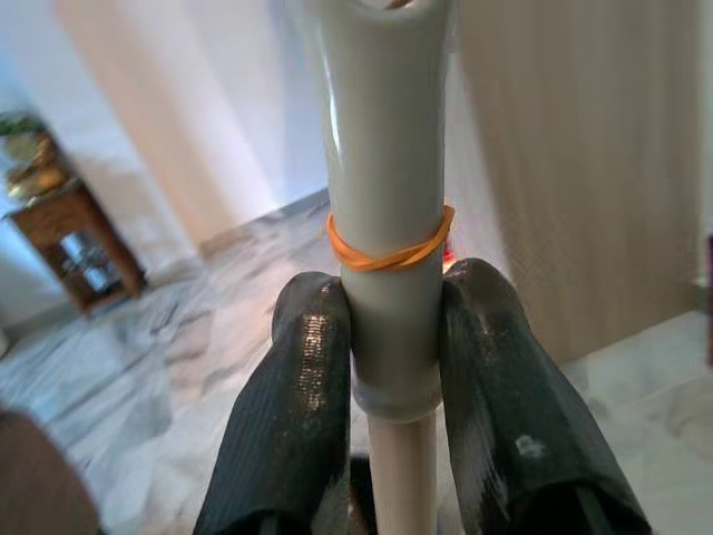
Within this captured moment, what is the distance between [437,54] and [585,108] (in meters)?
0.921

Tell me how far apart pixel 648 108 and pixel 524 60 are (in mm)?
274

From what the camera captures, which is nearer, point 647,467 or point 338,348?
point 338,348

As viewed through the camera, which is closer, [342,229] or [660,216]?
[342,229]

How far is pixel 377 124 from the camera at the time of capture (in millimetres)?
67

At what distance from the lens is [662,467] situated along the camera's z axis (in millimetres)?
851

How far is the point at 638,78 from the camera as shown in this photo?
84.0 cm

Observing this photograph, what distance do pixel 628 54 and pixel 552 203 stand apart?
0.293 meters

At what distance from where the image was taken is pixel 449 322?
3.24 inches

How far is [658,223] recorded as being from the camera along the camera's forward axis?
38.55 inches

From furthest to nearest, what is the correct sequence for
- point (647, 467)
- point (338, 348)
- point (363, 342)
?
1. point (647, 467)
2. point (363, 342)
3. point (338, 348)

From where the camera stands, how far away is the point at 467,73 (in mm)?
807

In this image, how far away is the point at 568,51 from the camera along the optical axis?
80.9 cm

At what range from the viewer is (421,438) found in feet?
0.369

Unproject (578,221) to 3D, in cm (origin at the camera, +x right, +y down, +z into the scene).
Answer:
(45.6, -9.2, 94.2)

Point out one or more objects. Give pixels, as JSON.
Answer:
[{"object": "orange rubber band", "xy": [388, 262]}]

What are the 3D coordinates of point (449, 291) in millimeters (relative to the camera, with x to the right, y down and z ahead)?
(17, 5, 87)

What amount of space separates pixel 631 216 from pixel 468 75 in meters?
0.473
